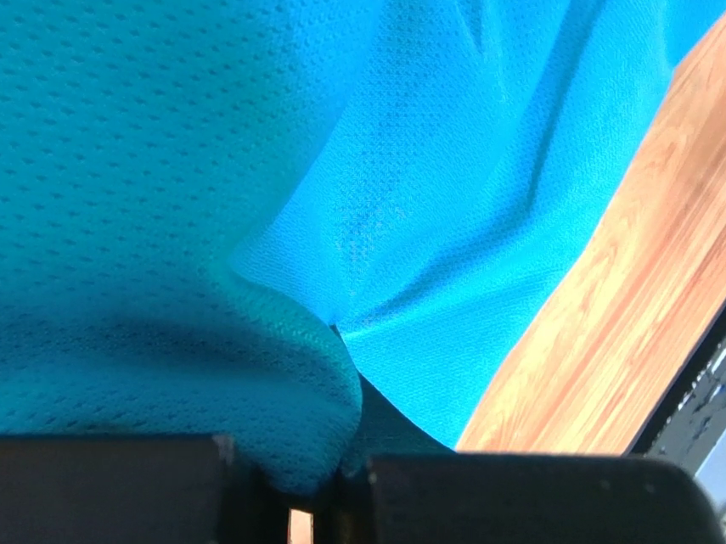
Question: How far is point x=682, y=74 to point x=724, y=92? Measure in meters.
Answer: 0.045 meters

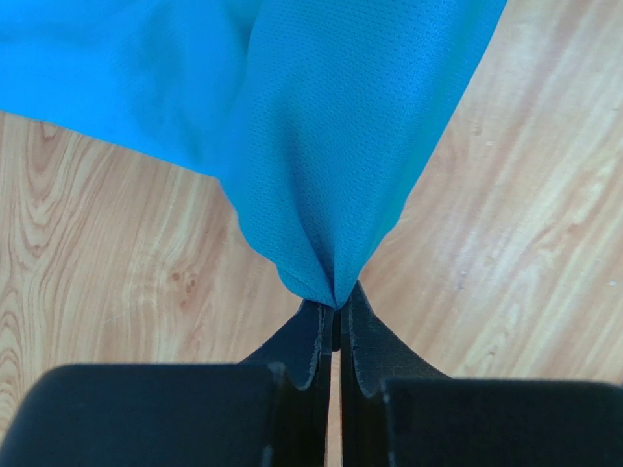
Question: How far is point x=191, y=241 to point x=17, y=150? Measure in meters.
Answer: 0.117 meters

